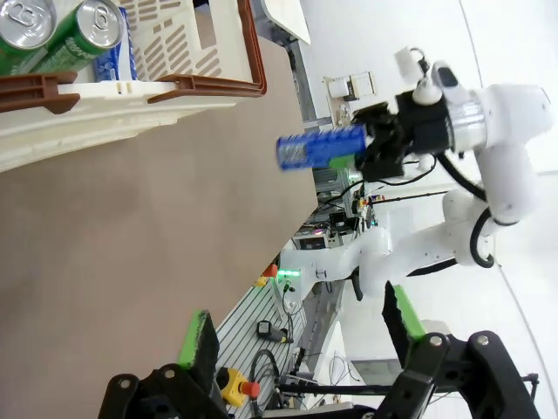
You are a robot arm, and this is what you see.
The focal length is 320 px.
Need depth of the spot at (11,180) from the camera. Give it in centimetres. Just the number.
22.9
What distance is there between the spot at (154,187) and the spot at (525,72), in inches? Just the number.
195.5
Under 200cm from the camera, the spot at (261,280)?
Yes
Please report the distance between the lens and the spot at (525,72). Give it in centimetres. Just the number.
316.3
